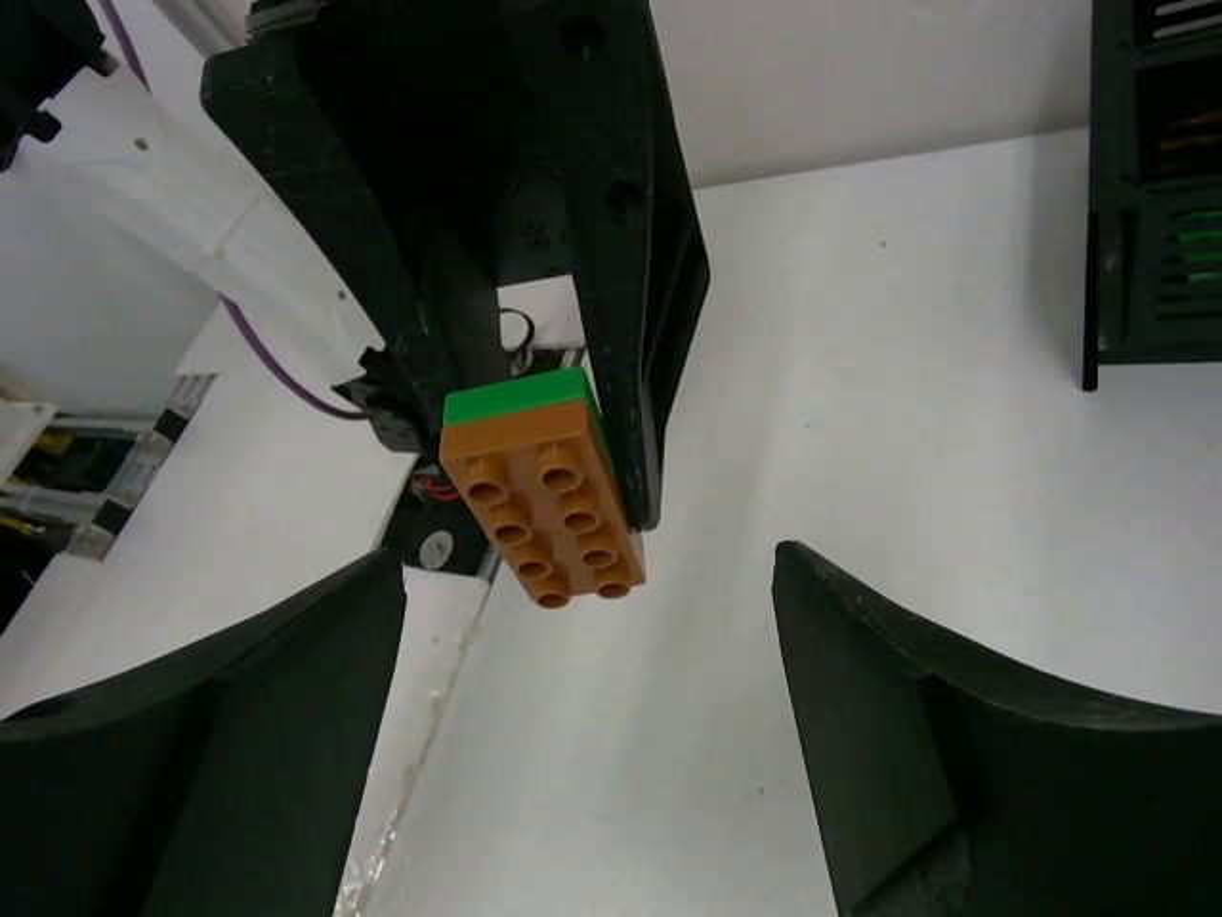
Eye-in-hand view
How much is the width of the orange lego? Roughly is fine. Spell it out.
Three centimetres.
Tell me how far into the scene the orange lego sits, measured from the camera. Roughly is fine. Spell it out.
Sixteen centimetres.
